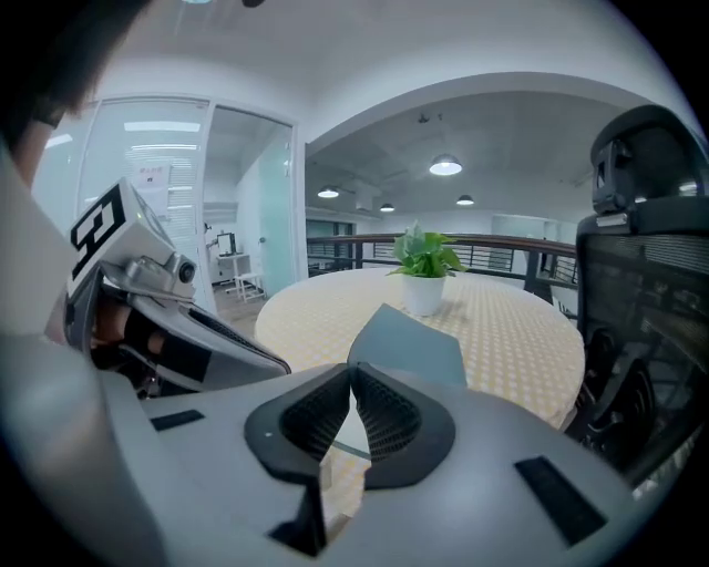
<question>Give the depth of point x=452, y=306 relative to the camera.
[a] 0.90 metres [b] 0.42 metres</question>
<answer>b</answer>
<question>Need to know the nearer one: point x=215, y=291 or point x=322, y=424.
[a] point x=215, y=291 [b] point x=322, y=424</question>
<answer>b</answer>
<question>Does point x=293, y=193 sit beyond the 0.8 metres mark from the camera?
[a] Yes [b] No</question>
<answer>a</answer>
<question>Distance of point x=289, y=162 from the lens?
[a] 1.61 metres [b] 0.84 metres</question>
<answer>a</answer>
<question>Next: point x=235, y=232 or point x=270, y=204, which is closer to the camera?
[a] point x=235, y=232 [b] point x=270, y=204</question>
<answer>b</answer>
